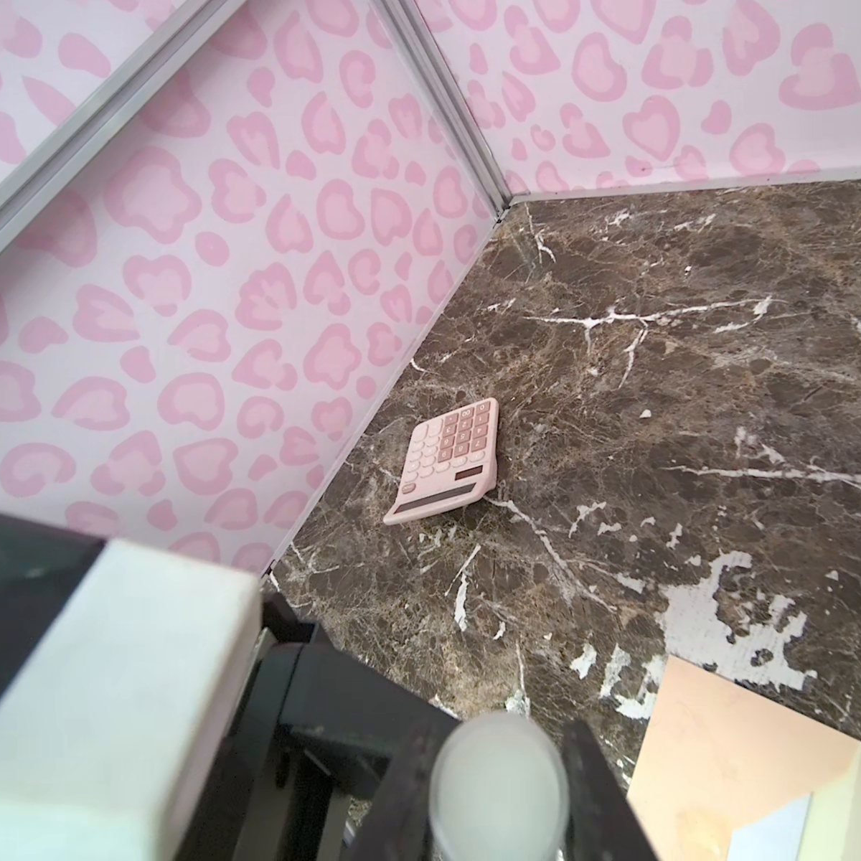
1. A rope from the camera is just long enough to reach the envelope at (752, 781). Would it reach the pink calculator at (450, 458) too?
no
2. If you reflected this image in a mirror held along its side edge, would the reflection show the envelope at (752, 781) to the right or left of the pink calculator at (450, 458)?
left
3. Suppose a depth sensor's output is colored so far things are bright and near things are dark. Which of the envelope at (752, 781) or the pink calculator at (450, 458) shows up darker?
the envelope
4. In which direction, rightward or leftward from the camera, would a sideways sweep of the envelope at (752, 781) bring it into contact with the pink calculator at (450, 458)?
leftward
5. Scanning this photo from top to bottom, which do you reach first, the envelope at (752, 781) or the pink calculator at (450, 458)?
the pink calculator
